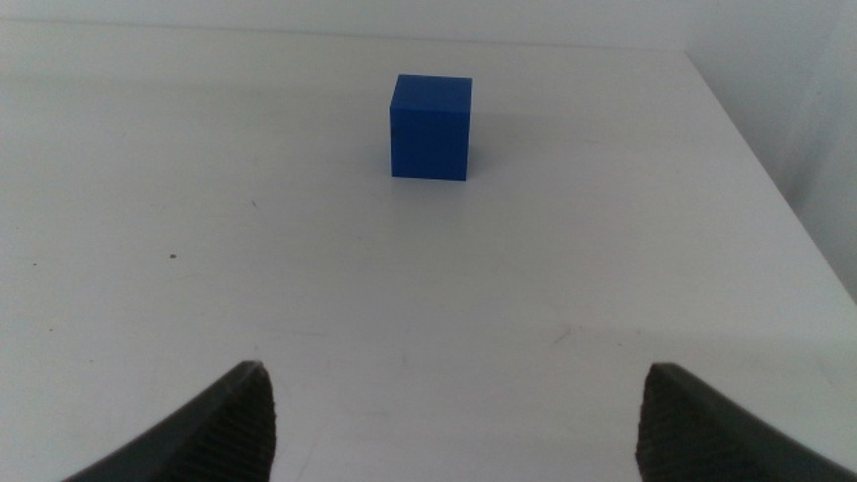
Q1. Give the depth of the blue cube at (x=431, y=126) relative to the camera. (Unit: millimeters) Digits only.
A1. 386

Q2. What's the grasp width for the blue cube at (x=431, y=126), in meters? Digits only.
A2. 0.051

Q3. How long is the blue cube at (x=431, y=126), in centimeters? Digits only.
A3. 7.1

